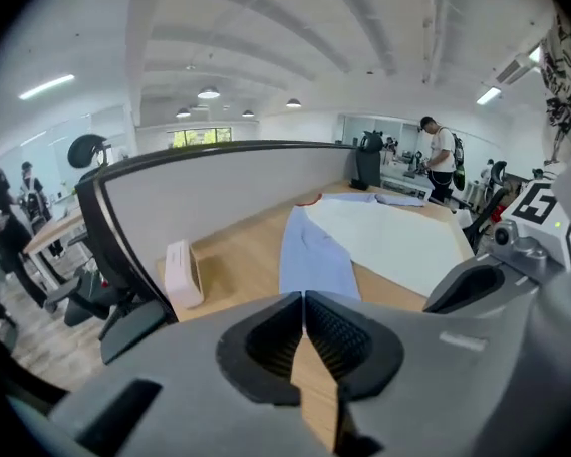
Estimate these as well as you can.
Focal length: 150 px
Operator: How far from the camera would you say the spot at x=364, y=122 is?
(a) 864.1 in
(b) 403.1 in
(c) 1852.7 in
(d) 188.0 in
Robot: d
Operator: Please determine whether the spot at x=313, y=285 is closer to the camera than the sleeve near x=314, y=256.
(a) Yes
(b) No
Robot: a
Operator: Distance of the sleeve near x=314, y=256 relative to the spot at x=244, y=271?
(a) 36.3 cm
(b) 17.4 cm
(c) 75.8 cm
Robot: b
